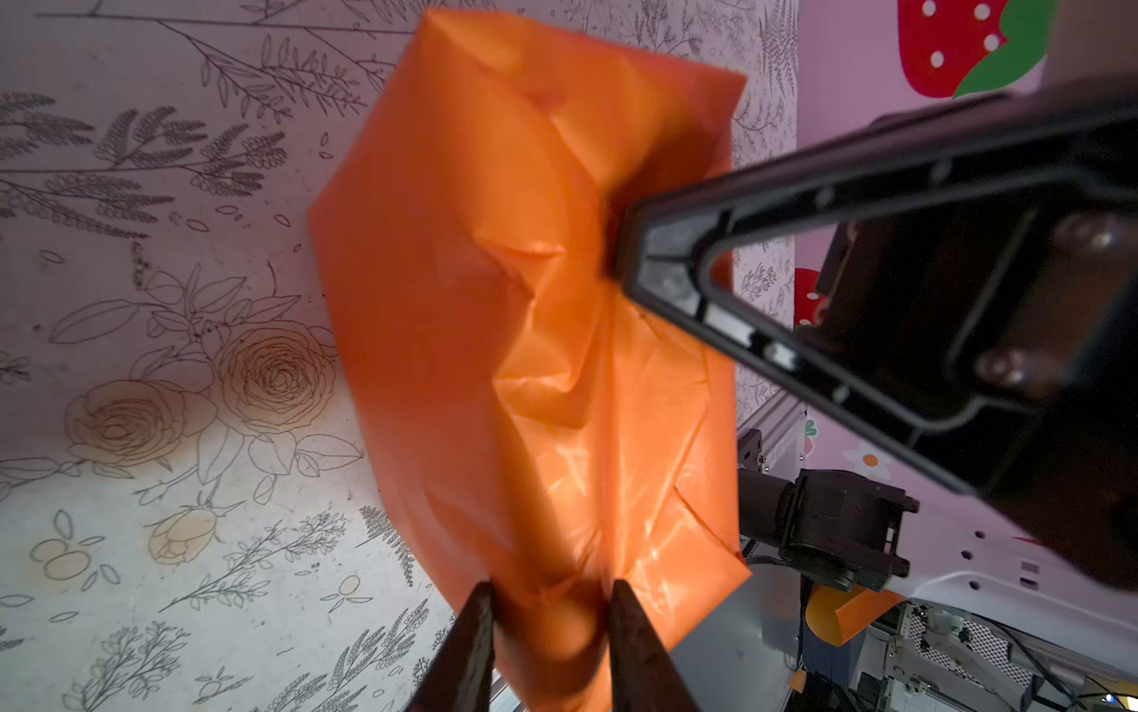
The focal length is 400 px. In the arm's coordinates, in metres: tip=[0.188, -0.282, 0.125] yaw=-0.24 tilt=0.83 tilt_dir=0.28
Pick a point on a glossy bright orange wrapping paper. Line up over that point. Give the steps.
Glossy bright orange wrapping paper: at (547, 413)
Going straight down, the gripper lands at: (555, 595)
Offset right in the image ≈ -0.014 m
Offset up in the image ≈ 0.045 m
Image right, in the arm's axes = (cos(yaw), sin(yaw)) = (cos(-0.24), sin(-0.24)) = (0.971, -0.238)
Image up, in the arm's axes = (-sin(yaw), cos(yaw)) = (0.238, 0.971)
Move = offset right × image right + offset up × image up = -0.014 × (0.971, -0.238) + 0.045 × (0.238, 0.971) = (-0.003, 0.047) m
Goal = tip + move = (0.188, -0.282) + (-0.003, 0.047) = (0.185, -0.235) m
Distance to move = √((-0.003)² + 0.047²) = 0.047 m
Already lined up (within 0.02 m)? 0.047 ≥ 0.02, so no
